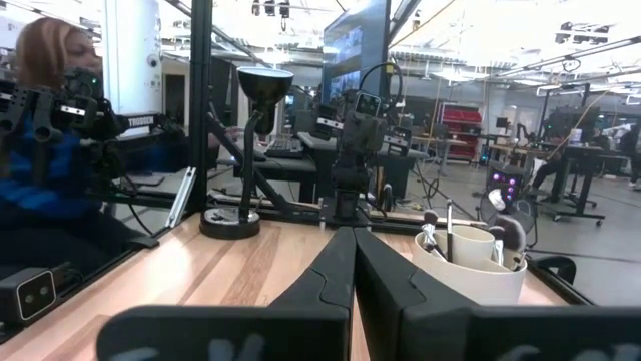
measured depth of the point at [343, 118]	24.4 in.
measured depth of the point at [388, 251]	3.4 in.
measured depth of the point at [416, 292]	2.5 in.
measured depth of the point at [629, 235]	142.2 in.
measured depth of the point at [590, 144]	154.0 in.
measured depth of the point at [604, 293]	90.9 in.
